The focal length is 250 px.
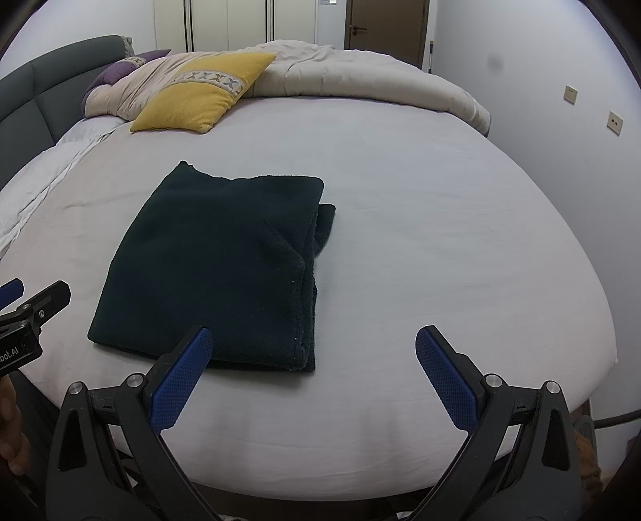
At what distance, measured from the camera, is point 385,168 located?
38.7 centimetres

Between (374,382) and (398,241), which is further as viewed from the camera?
(398,241)

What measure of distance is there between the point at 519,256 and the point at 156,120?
92.7 centimetres

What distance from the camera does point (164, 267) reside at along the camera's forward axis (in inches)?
7.80

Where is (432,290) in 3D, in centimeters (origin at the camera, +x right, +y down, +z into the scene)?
(11.8, 3.3, 22.3)

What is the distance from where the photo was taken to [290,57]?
0.761 metres

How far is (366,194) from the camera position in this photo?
0.332 m

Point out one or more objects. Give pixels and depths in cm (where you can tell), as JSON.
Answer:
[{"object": "wall", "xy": [561, 160]}, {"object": "garment", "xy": [216, 269], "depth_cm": 20.0}]

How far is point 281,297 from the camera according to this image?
0.599 feet

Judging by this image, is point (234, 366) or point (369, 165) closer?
point (234, 366)

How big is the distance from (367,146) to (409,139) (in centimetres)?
12.4

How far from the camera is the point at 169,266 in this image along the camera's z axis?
199 millimetres

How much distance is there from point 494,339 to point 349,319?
150mm

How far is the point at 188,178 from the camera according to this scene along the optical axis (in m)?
0.306

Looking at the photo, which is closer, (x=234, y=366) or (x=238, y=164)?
(x=234, y=366)

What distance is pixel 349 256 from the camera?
0.252 metres

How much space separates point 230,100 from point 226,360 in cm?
67.5

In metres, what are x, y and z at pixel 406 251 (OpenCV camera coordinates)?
(0.101, -0.006, 0.258)
